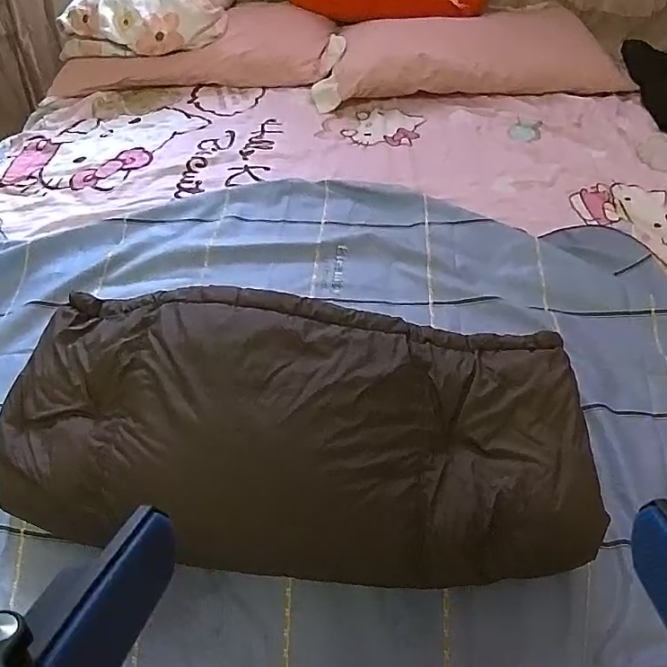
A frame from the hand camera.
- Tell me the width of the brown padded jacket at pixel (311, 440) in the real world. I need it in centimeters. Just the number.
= 24.8
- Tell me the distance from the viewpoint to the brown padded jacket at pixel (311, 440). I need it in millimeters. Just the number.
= 430
